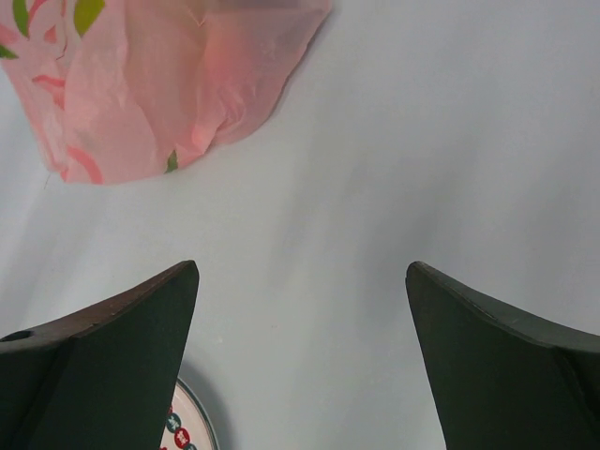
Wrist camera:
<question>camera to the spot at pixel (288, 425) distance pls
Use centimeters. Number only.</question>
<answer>31</answer>
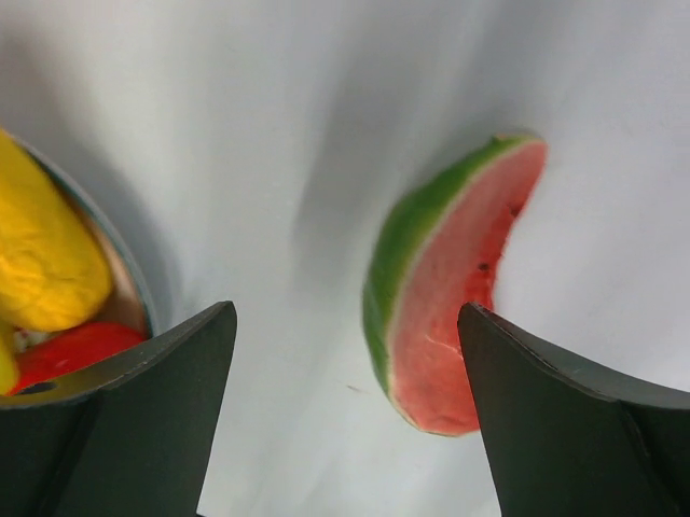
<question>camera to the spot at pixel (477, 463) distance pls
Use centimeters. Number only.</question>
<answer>25</answer>
